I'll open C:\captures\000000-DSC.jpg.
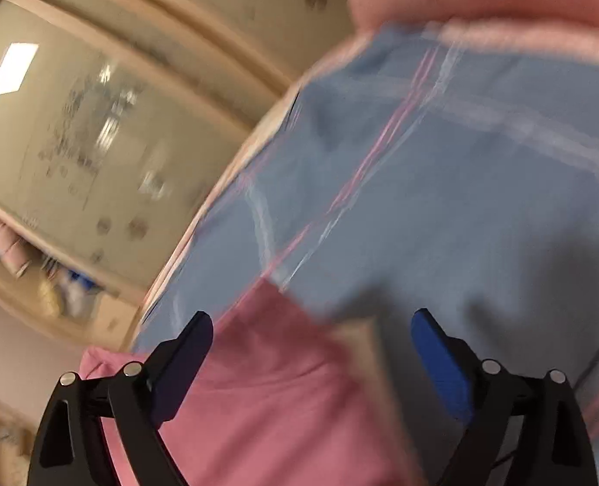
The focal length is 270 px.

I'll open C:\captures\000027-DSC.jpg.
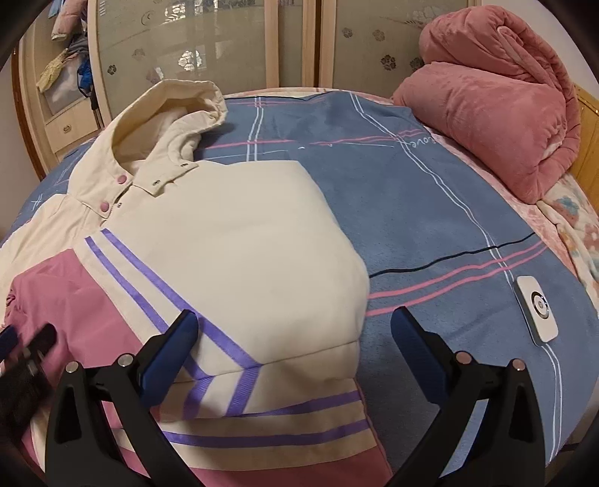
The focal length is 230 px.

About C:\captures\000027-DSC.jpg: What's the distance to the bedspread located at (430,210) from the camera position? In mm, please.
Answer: The depth is 264 mm.
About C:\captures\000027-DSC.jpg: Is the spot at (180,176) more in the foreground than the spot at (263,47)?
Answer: Yes
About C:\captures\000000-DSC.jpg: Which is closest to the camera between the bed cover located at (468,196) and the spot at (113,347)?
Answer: That's the bed cover located at (468,196).
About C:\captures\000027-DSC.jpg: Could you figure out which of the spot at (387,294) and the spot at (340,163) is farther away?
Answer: My answer is the spot at (340,163).
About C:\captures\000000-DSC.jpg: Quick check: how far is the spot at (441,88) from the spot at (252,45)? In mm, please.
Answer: Best guess: 656 mm.
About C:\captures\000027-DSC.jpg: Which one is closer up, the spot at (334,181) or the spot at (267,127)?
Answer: That would be the spot at (334,181).
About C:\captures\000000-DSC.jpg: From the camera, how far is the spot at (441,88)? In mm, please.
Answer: Estimated at 284 mm.
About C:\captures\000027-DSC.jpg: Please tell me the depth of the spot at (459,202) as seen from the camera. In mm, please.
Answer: Somewhere near 279 mm.
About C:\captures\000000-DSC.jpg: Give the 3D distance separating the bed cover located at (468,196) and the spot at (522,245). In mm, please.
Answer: 75 mm or so.
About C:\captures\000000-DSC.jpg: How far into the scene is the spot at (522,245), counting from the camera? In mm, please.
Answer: I'd estimate 149 mm.
